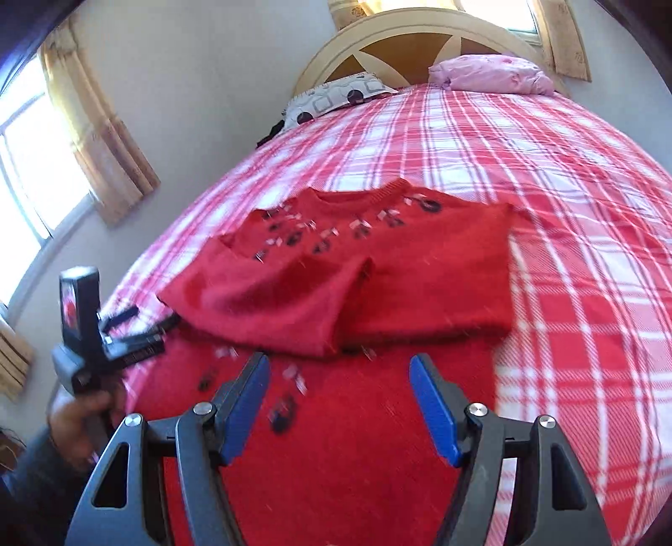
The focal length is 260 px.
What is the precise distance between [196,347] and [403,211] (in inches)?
11.27

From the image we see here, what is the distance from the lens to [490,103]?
0.558m

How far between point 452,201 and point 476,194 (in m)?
0.039

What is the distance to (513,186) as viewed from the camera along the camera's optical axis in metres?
0.257

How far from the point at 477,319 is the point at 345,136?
2.193 ft

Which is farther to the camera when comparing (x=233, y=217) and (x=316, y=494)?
(x=233, y=217)

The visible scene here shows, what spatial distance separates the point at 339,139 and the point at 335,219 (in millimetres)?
450

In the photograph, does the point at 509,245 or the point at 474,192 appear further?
the point at 474,192

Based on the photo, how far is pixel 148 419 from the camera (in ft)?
0.657

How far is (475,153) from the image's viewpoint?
34.6 cm

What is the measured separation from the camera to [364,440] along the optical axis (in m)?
0.135

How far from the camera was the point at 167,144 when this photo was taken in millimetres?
1220

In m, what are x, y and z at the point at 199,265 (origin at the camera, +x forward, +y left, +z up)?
(0.344, 0.208, 0.035)

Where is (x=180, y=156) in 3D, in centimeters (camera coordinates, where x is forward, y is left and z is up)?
(132.9, 107.0, 89.4)

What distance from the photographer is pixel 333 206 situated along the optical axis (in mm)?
335

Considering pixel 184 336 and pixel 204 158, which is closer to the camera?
pixel 184 336

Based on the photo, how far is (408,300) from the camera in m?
0.181

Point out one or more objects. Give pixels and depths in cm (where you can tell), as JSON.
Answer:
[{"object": "red sweater", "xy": [357, 441], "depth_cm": 13.6}, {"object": "headboard", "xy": [403, 46]}]
